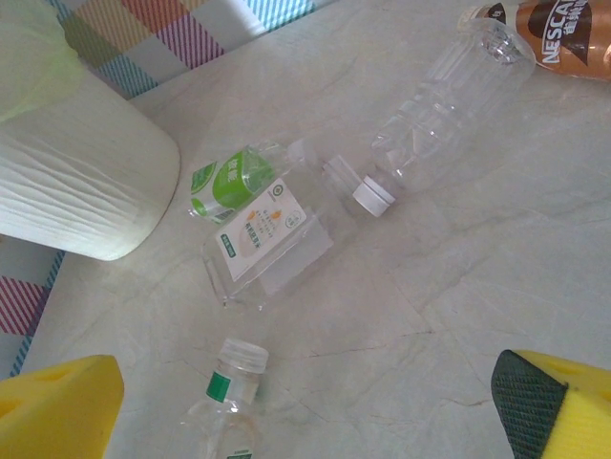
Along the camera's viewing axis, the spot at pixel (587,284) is 23.4 centimetres out.
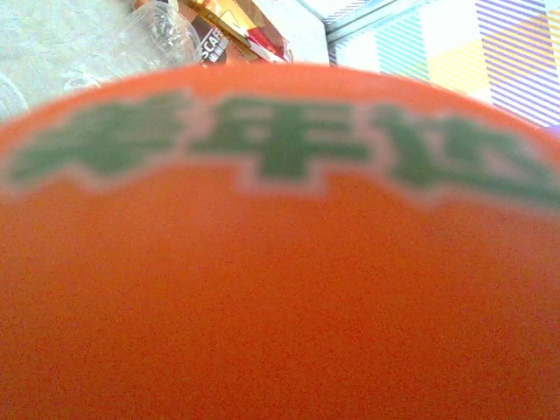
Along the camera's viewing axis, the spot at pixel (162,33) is 31.8 centimetres out.
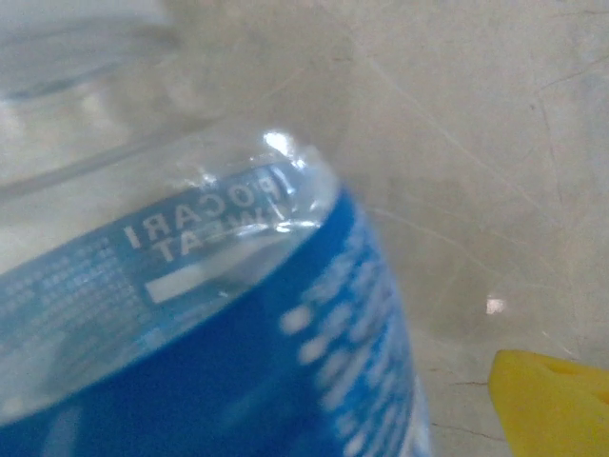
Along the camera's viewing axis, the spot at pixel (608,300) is 9.7 centimetres out.
